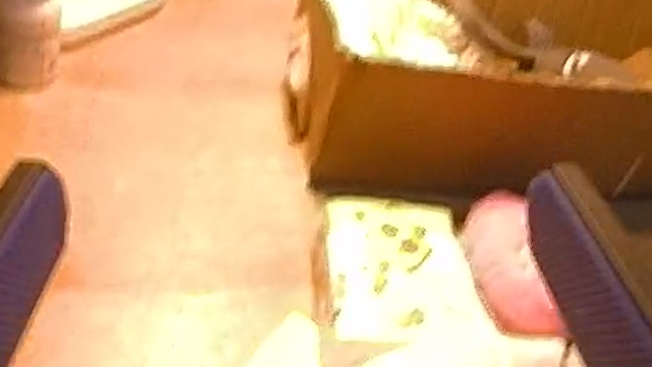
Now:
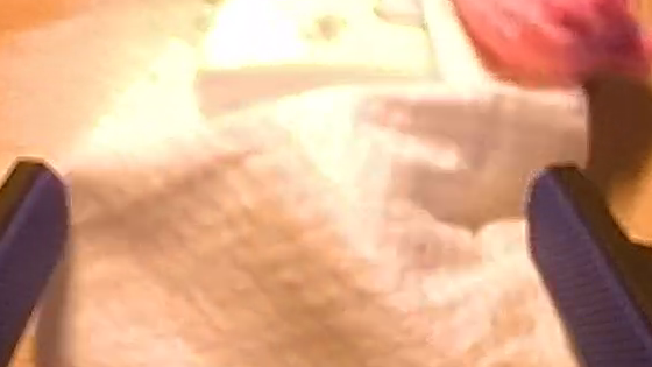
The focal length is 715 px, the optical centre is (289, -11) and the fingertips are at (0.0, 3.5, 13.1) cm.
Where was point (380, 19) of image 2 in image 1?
[450, 313]
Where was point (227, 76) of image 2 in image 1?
[343, 343]
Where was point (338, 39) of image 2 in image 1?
[422, 325]
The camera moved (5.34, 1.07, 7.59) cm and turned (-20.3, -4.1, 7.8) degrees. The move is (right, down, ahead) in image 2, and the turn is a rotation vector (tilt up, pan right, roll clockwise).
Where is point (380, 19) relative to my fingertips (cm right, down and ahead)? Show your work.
Match in image 1: (450, 313)
Lens distortion: too large to triangulate
Estimated depth ≈ 13.8 cm
Right of the camera = (x − centre x) × depth ÷ focal length = (380 − 289) × 13.8 ÷ 715 = 1.8 cm
Down from the camera = (y − centre y) × depth ÷ focal length = (19 − (-11)) × 13.8 ÷ 715 = 0.6 cm
From the fingertips = (right, down, depth) − fingertips = (1.8, 0.6, 13.8) − (0.0, 3.5, 13.1) = (1.8, -2.9, 0.7) cm
Between the fingers? no
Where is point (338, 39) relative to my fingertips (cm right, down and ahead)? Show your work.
Match in image 1: (422, 325)
Lens distortion: too large to triangulate
Estimated depth ≈ 13.4 cm
Right of the camera = (x − centre x) × depth ÷ focal length = (338 − 289) × 13.4 ÷ 715 = 0.9 cm
Down from the camera = (y − centre y) × depth ÷ focal length = (39 − (-11)) × 13.4 ÷ 715 = 0.9 cm
From the fingertips = (right, down, depth) − fingertips = (0.9, 0.9, 13.4) − (0.0, 3.5, 13.1) = (0.9, -2.6, 0.3) cm
Between the fingers? no
